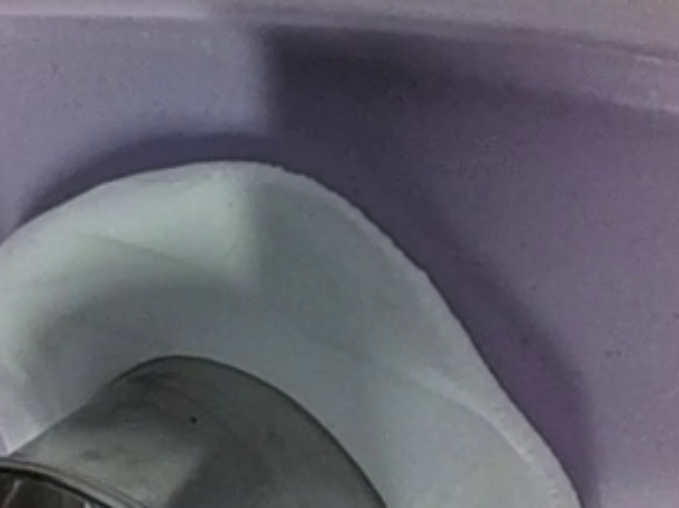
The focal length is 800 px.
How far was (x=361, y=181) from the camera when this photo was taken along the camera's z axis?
98 millimetres

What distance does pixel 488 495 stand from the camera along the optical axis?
4.06 inches

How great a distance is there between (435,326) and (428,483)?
2.4cm

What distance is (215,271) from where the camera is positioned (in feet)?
0.36

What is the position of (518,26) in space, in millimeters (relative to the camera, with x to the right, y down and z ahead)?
(20, -25, 84)

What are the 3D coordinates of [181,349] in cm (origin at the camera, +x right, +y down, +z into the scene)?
(-2.4, 1.4, 11.7)

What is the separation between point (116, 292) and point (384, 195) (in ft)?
0.15

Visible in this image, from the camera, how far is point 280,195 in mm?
100

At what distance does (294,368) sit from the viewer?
0.11 metres

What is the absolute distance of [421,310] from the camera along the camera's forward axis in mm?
98

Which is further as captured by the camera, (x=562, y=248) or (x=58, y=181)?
(x=58, y=181)

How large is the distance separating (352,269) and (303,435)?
0.082ft

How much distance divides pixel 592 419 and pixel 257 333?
0.155 ft

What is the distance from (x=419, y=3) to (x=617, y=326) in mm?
44

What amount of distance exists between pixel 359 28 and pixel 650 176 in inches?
1.48

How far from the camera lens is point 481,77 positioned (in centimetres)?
8.8

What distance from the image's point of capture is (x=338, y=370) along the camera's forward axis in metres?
0.11

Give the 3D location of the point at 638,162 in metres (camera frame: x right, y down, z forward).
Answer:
(0.033, -0.010, 0.083)

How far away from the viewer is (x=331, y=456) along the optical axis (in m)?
0.11

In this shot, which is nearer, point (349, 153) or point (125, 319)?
point (349, 153)
